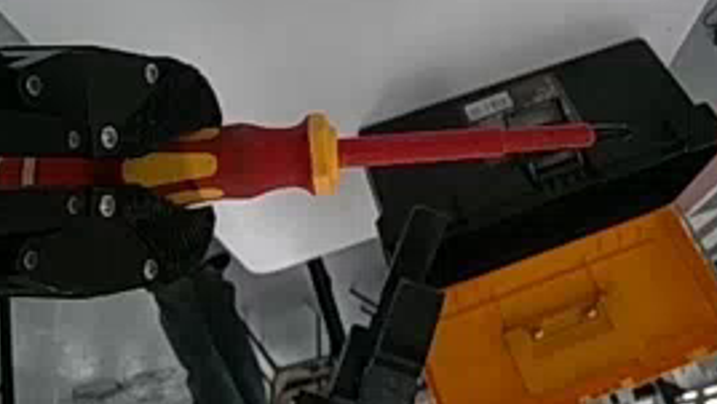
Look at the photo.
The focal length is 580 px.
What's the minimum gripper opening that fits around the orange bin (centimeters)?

It measures about 17.4 cm.

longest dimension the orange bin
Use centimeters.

My estimate is 36.6 cm.

